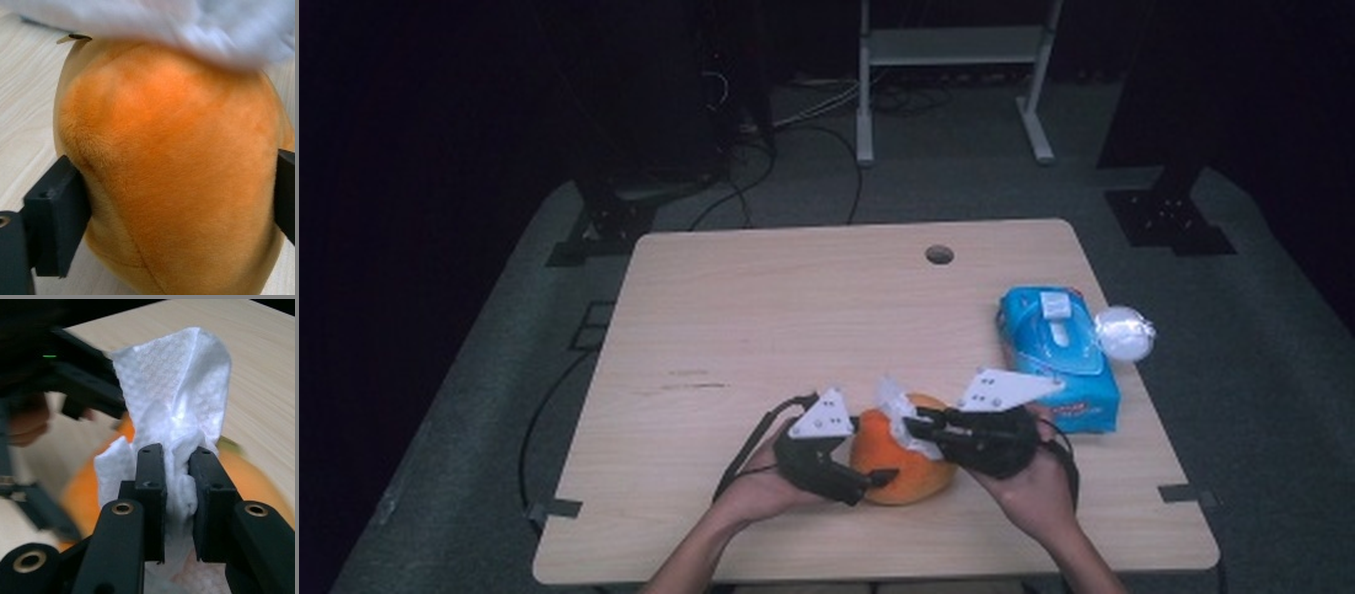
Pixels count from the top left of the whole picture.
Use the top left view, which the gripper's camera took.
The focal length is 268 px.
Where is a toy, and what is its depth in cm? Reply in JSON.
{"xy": [172, 160], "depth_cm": 6.8}
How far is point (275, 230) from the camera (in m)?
0.090
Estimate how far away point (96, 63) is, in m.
0.072
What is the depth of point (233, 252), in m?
0.076
